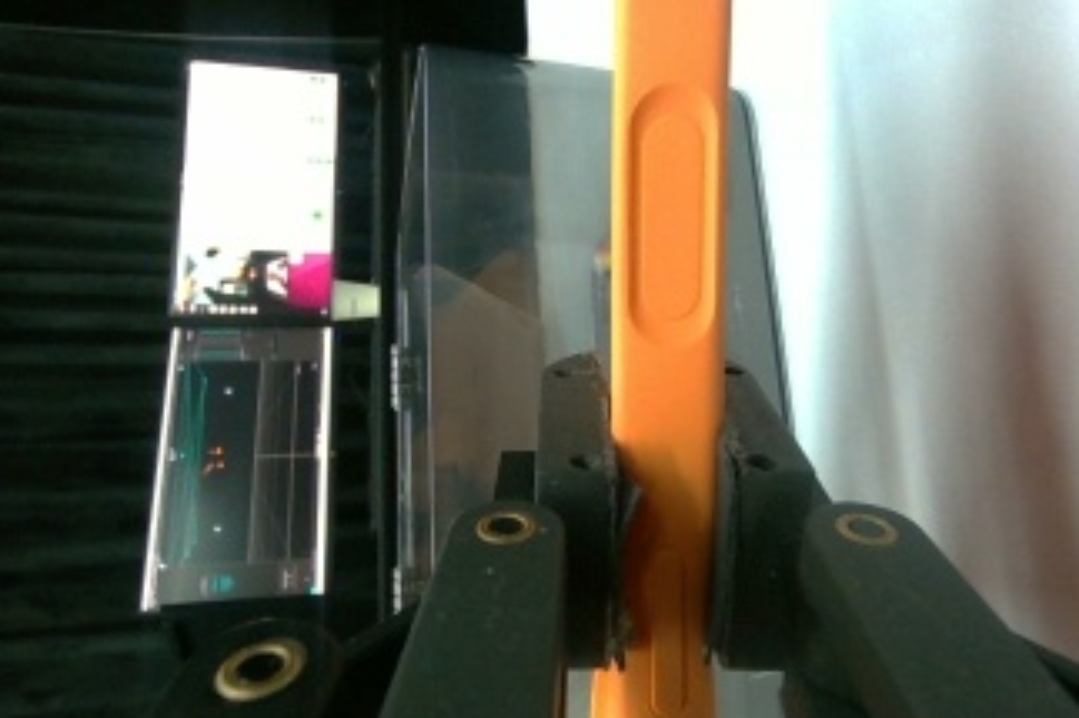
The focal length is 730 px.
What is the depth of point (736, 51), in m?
0.23
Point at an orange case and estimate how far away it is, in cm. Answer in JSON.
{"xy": [653, 699], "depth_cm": 8.6}
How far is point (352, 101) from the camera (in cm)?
173.3
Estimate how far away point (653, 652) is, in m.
0.09
